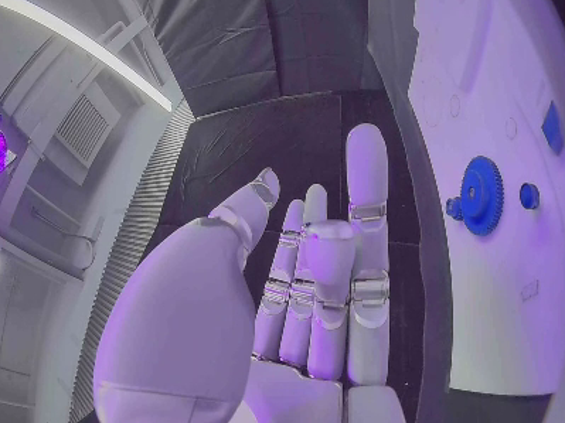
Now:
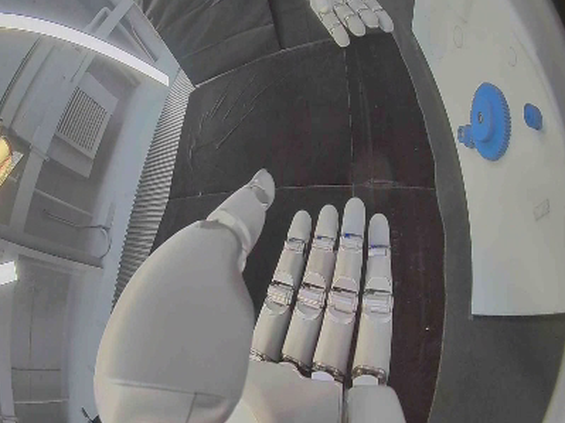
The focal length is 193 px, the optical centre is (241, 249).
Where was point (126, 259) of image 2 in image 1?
[108, 277]
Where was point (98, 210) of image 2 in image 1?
[86, 220]
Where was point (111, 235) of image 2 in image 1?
[96, 249]
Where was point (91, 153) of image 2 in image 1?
[87, 162]
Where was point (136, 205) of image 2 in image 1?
[125, 224]
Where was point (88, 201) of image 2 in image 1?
[78, 210]
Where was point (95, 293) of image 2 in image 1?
[73, 304]
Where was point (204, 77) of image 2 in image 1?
[206, 110]
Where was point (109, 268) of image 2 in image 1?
[90, 282]
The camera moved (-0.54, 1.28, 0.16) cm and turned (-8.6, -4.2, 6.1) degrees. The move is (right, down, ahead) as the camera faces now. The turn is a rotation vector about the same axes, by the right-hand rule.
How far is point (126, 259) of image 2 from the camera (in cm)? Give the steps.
In image 1: (108, 277)
Lens distortion: too large to triangulate
Depth by eye: about 124.8 cm
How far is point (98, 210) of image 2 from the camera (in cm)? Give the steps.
In image 1: (86, 220)
Lens distortion: too large to triangulate
Depth by eye: about 151.6 cm
